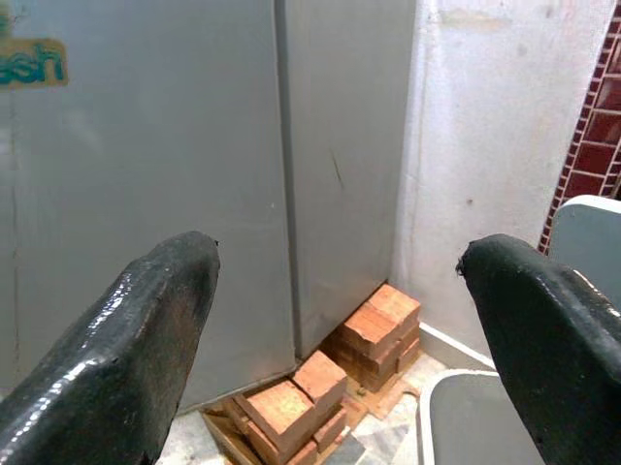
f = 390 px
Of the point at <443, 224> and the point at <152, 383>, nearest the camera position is the point at <152, 383>.
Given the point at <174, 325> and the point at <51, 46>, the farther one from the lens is the point at <51, 46>.
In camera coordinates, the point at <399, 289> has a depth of 1.11m.
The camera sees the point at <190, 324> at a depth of 0.08m.
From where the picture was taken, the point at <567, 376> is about 0.06m away.
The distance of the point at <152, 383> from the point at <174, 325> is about 0.01m.
